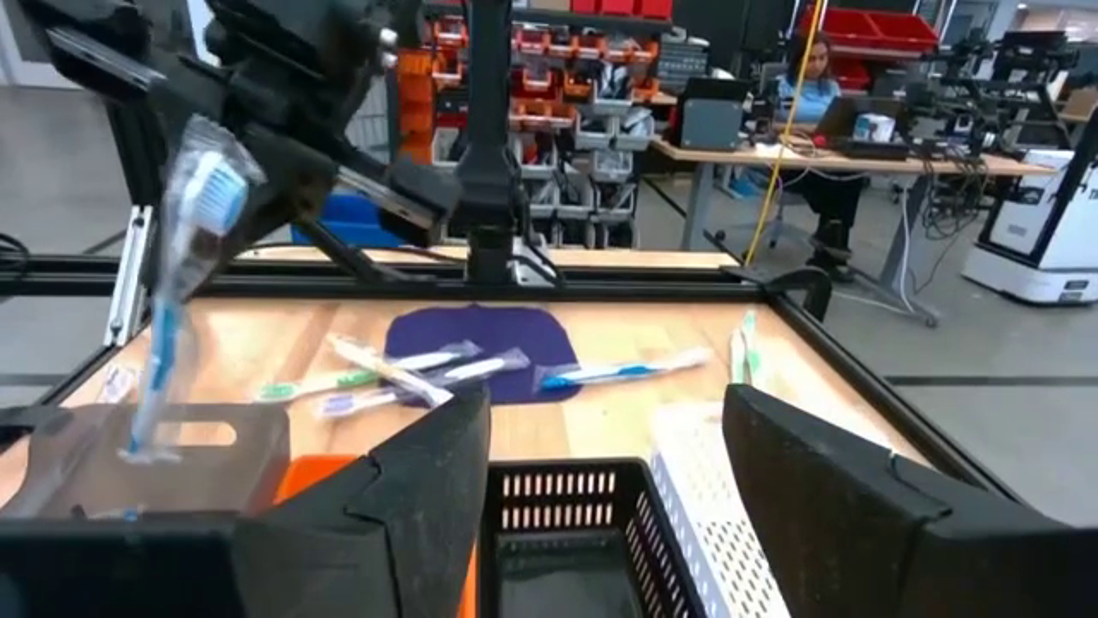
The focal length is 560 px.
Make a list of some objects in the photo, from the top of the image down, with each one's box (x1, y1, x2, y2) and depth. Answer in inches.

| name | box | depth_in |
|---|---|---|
| red storage bin | [798, 7, 880, 46] | 163.4 |
| red storage bin | [865, 12, 938, 53] | 164.4 |
| red storage bin | [830, 58, 870, 91] | 166.2 |
| laptop | [813, 96, 904, 139] | 101.1 |
| wooden desk | [654, 139, 1053, 326] | 113.3 |
| wooden desk | [0, 299, 925, 505] | 21.9 |
| purple cloth | [384, 304, 578, 405] | 24.1 |
| white perforated basket | [652, 403, 789, 618] | 12.3 |
| black plastic basket | [479, 460, 703, 618] | 14.3 |

